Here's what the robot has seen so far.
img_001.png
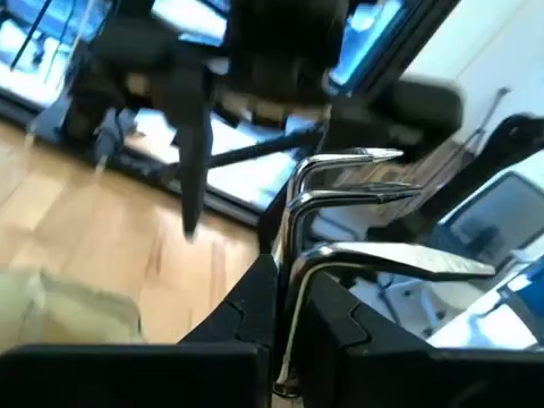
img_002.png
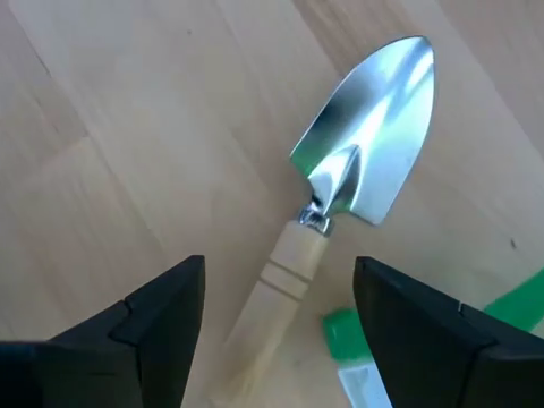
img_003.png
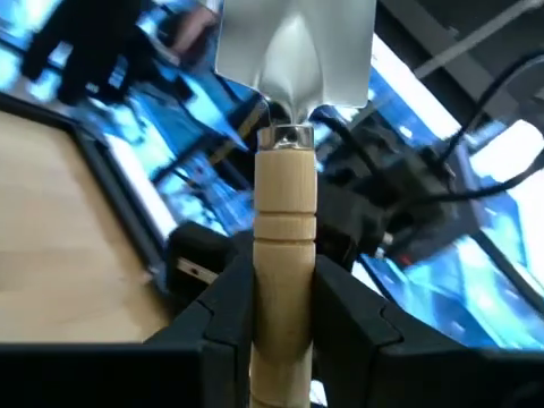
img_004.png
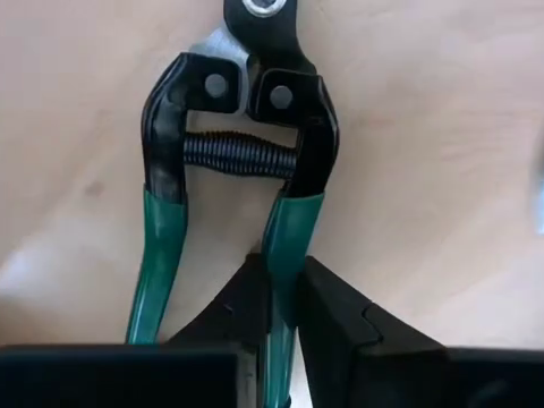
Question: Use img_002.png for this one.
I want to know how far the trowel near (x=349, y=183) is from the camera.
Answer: 0.132 m

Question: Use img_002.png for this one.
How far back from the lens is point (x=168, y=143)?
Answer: 0.140 m

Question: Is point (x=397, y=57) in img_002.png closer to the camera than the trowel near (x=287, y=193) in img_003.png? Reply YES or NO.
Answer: NO

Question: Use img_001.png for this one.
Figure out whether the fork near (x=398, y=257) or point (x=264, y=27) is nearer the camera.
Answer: the fork near (x=398, y=257)

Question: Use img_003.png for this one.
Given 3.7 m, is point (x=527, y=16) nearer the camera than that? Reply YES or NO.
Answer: YES

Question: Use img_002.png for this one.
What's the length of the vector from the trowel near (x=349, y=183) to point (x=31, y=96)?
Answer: 0.127 m

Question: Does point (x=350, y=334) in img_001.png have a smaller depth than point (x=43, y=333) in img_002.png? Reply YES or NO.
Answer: YES

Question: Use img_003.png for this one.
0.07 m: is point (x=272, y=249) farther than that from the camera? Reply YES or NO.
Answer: YES

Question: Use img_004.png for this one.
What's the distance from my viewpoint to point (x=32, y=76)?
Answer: 0.085 m

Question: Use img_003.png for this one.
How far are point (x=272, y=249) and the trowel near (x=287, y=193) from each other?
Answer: 0.015 m

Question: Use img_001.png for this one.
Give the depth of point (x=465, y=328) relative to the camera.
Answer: 3.056 m

